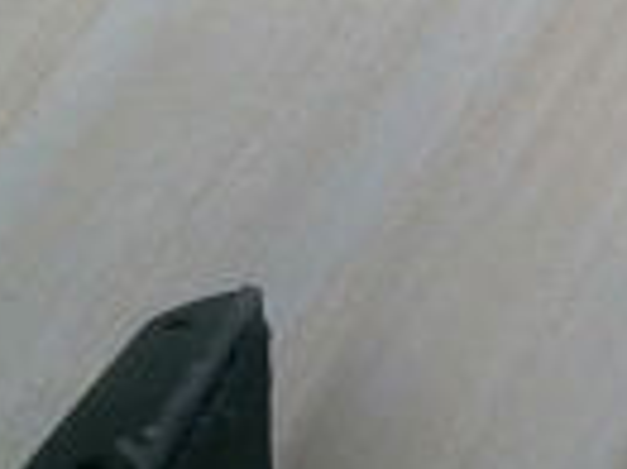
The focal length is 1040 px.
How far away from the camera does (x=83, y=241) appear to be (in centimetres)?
13.0

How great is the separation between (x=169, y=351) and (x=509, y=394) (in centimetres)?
5.0

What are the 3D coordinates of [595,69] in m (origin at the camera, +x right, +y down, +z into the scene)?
(0.037, -0.021, 0.132)

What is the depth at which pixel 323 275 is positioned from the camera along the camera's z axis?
4.95 inches

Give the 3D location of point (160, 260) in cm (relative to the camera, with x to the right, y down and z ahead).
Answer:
(-1.8, 0.3, 12.8)

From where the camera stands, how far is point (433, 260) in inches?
4.93

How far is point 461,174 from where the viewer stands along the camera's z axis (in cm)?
12.9

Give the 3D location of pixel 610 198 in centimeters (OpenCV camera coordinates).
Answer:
(3.7, -0.5, 12.6)

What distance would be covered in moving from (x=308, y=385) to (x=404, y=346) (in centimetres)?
1.2

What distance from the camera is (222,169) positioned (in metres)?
0.132

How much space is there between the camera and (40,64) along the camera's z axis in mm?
139

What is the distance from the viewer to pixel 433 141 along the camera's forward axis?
0.429 feet

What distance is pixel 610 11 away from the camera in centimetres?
13.5

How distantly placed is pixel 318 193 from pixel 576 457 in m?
0.044

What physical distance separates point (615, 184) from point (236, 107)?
0.158 feet

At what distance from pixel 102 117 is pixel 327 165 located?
29 mm

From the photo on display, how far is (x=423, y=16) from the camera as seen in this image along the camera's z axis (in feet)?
0.450
